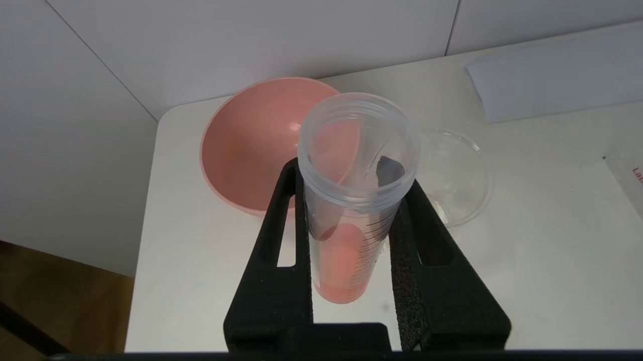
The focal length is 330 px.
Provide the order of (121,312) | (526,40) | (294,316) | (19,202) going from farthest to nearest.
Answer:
(121,312) > (19,202) > (526,40) > (294,316)

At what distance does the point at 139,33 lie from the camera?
33.7 cm

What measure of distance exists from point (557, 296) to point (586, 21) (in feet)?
1.119

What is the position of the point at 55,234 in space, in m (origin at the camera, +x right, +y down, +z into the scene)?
(-0.534, 0.115, 0.650)

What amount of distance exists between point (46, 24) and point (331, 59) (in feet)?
0.966

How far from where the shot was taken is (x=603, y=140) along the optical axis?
1.088 ft

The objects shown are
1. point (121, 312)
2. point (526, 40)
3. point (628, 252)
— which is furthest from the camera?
point (121, 312)

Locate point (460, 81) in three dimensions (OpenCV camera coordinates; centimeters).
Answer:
(17.3, -11.7, 39.2)

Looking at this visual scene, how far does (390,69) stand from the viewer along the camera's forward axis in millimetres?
416

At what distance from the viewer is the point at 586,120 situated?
13.55 inches

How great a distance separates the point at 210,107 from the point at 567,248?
0.425m

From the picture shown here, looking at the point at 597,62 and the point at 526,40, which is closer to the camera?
the point at 597,62

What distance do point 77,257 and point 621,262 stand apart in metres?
0.981

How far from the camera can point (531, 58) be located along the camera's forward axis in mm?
389

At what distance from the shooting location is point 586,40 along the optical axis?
39.1 cm

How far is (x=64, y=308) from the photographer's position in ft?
3.757

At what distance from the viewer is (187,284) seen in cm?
32.7

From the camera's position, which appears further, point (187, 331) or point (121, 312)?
point (121, 312)

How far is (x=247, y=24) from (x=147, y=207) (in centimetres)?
23.5

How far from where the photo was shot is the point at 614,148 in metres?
0.326

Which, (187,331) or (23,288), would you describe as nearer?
(187,331)

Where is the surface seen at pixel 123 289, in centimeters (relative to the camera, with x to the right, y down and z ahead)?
(-68.9, 39.4, 113.9)

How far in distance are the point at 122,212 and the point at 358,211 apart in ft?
2.233
